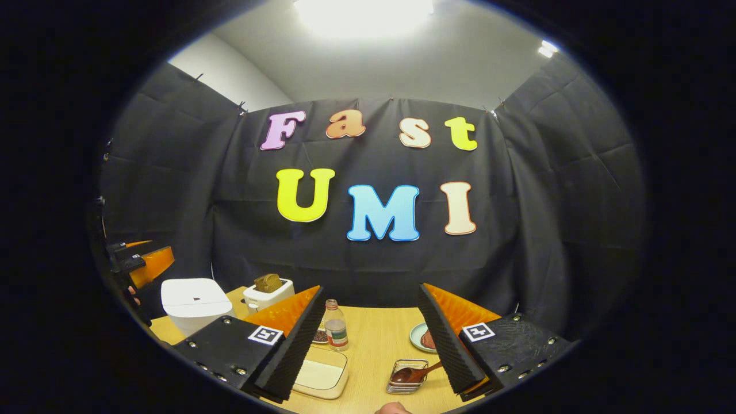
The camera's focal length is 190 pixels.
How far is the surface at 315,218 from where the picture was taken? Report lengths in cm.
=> 87.5
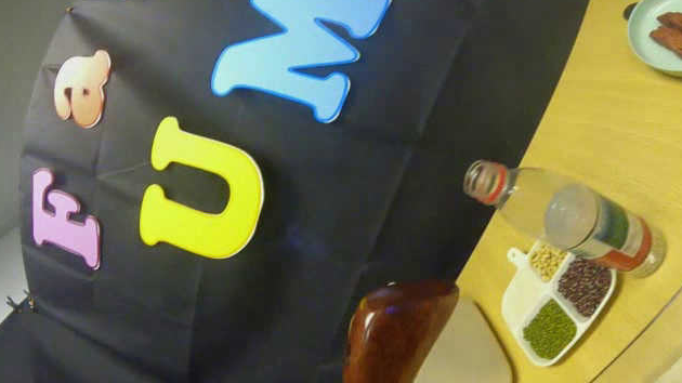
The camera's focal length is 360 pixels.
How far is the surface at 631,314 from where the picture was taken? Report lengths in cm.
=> 24.3
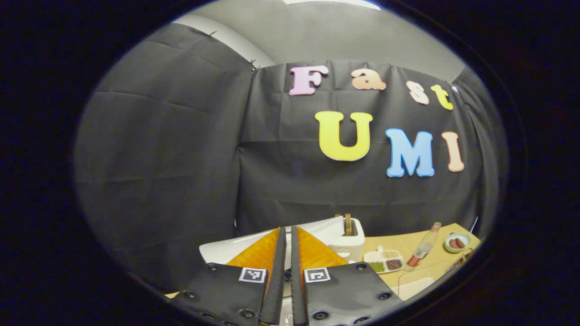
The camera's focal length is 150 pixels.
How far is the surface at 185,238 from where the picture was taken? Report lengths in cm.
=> 55.4
